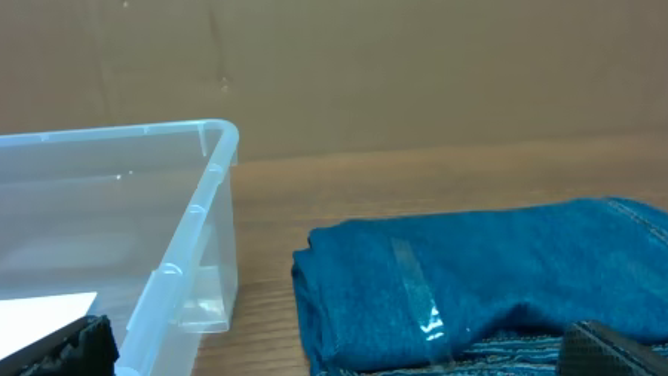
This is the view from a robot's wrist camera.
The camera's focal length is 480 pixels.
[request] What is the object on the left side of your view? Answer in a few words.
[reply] A clear plastic bin
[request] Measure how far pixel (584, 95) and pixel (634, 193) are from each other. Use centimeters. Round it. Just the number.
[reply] 18
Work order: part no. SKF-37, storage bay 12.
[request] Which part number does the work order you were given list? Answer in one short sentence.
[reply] The work order lists part number SKF-37.
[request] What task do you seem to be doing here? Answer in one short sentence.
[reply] I seem to be handling folded denim clothing next to a clear plastic bin, perhaps to pack it.
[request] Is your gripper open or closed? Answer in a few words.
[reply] It is open
